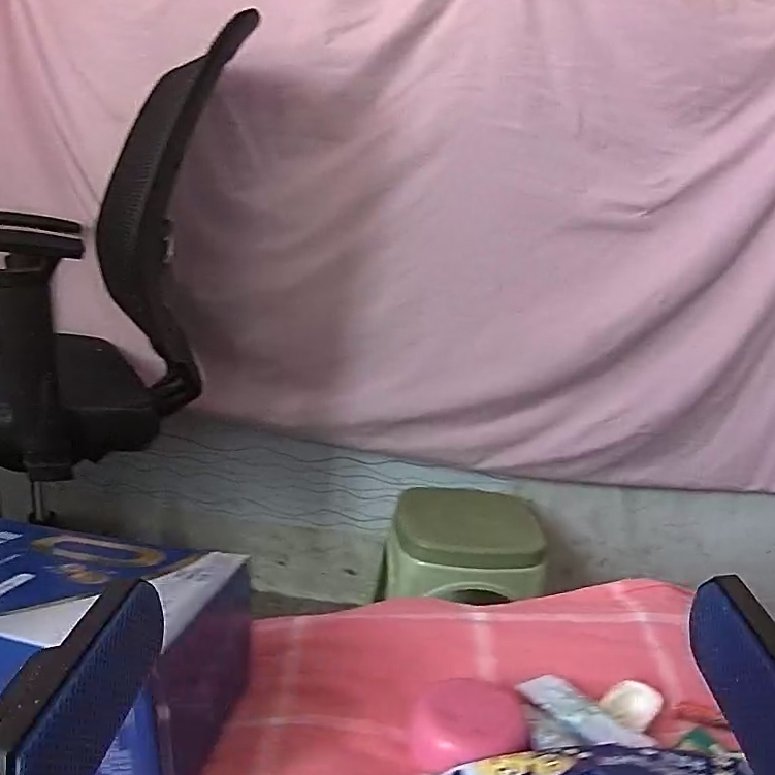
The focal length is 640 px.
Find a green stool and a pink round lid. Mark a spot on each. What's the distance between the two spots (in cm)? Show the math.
Green stool: pixel (469, 542), depth ≈ 90.7 cm
Pink round lid: pixel (465, 720), depth ≈ 25.2 cm
Gap in the image plane ≈ 8.5 cm
Depth gap = 90.7 - 25.2 = 65.5 cm
Straight-line distance = sqrt(gap in the image plane^2 + depth gap^2) = sqrt(8.5^2 + 65.5^2) = 66.0 cm
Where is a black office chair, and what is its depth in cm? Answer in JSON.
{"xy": [55, 365], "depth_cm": 56.5}
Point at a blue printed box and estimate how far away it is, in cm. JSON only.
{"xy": [24, 634], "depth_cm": 17.3}
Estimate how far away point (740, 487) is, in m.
1.110
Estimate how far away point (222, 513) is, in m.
1.157
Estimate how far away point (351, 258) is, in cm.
100.2
